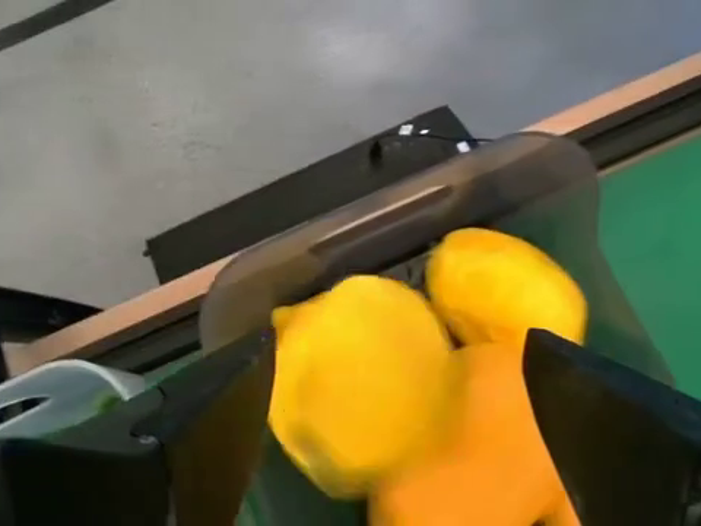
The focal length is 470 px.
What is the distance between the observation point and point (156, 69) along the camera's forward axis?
4.084ft

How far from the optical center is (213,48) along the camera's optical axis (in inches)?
48.81

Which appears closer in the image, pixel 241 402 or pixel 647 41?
pixel 241 402

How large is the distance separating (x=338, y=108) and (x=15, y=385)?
3.549 ft

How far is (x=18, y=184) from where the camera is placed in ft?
3.951

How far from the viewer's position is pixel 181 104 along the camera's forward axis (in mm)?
1207

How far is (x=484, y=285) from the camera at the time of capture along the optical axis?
169 mm

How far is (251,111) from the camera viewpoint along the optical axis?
1.178m

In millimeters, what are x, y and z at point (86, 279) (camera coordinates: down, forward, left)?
(39, 1112, 616)

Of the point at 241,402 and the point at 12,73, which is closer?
the point at 241,402

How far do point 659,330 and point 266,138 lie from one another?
105.6 cm

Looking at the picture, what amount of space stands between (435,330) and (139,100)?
1287 millimetres

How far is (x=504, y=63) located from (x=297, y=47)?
0.517 meters

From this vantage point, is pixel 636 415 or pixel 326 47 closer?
pixel 636 415

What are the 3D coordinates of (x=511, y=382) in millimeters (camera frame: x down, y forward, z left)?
(40, 159, -55)

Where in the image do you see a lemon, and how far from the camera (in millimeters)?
(358, 379), 149 millimeters

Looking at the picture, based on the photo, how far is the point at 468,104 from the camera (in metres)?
1.115

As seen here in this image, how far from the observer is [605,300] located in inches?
8.54
